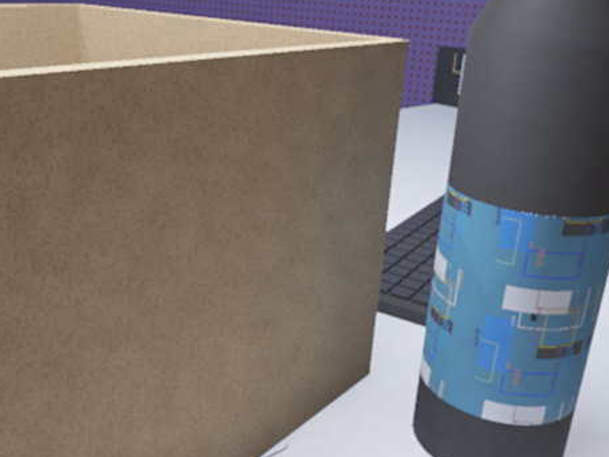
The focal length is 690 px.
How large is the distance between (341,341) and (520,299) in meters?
0.123

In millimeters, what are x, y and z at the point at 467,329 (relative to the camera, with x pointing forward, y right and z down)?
(360, 84, 52)

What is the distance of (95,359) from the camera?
0.860 feet

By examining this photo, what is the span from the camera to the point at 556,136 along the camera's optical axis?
314 millimetres

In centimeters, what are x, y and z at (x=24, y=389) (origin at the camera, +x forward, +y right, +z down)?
(23.8, -9.9, 5.7)

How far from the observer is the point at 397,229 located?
27.69 inches

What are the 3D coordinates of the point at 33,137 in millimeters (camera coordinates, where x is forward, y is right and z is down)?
(217, -86, -29)

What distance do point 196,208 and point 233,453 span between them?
0.146 metres

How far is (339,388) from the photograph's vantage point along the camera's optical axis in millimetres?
439

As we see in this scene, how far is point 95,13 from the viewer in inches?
21.06

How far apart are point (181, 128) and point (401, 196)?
0.624 meters

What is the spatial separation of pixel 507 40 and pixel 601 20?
0.038 m

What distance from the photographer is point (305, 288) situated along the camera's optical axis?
375 millimetres

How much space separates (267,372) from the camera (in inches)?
14.37

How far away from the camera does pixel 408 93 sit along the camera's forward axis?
274.0cm

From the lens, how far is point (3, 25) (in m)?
0.499

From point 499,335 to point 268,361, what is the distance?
119mm
